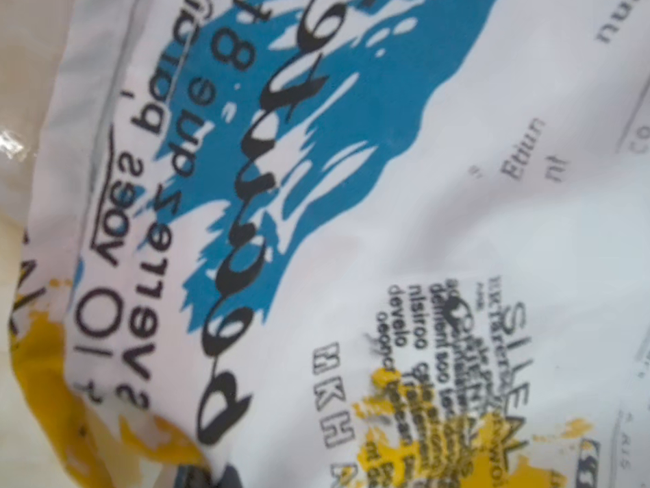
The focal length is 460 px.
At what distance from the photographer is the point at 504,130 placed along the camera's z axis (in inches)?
5.00

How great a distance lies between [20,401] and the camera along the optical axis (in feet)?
0.413

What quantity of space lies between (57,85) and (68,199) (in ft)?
0.080

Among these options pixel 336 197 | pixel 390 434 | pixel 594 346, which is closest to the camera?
pixel 336 197

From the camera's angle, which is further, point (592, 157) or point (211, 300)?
point (592, 157)

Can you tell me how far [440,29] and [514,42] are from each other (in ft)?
0.062

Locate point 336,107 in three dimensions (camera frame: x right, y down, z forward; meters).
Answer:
(0.002, -0.030, 0.110)

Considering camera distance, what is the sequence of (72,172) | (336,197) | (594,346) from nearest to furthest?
(72,172) < (336,197) < (594,346)

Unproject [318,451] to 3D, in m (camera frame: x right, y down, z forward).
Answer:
(-0.003, 0.053, 0.131)

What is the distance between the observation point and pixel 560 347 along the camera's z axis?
16.2 centimetres

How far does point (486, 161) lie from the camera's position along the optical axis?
12.8 centimetres

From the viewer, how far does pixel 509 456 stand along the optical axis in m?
0.170

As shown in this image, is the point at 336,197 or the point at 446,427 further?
the point at 446,427

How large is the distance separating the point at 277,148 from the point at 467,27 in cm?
5.0

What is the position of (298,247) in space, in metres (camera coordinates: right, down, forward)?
(-0.008, 0.001, 0.116)

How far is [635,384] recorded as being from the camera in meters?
0.179

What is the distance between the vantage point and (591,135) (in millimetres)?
134

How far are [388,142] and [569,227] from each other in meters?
0.058

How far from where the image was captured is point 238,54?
0.098m

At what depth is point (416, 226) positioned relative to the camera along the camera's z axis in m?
0.129

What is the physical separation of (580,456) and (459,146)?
115 millimetres

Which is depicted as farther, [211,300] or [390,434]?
[390,434]

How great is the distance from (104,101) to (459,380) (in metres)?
0.124
